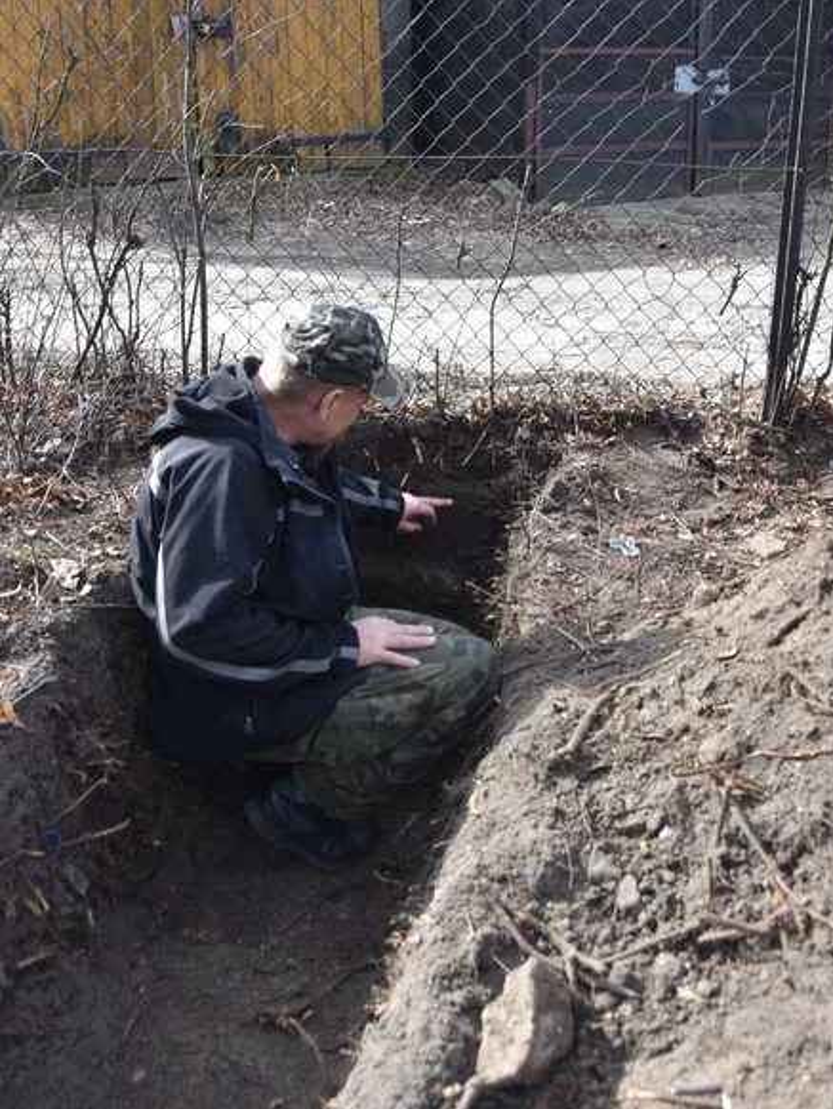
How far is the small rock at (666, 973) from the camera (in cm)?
208.8
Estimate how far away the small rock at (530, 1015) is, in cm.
197.4
